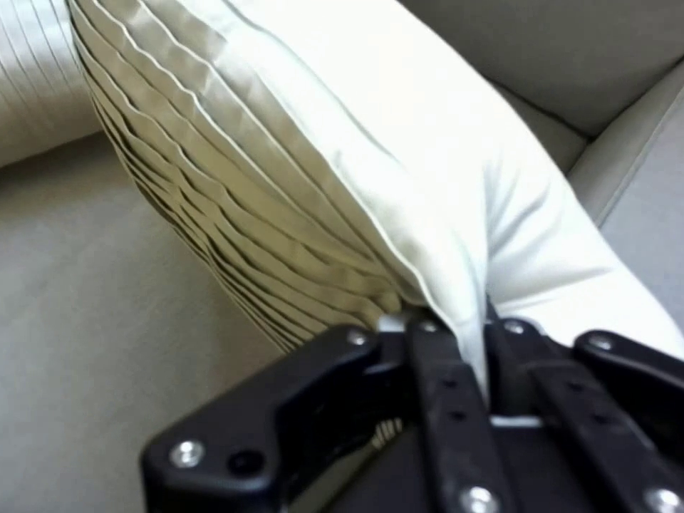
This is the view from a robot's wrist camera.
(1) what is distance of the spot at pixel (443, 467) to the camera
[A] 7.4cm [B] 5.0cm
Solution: [A]
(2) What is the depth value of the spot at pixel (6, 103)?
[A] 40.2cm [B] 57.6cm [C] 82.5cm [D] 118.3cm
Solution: [A]
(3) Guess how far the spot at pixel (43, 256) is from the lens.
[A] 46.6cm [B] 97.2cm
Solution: [A]
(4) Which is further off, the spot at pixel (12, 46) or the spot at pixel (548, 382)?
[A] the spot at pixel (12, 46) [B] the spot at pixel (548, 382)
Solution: [A]
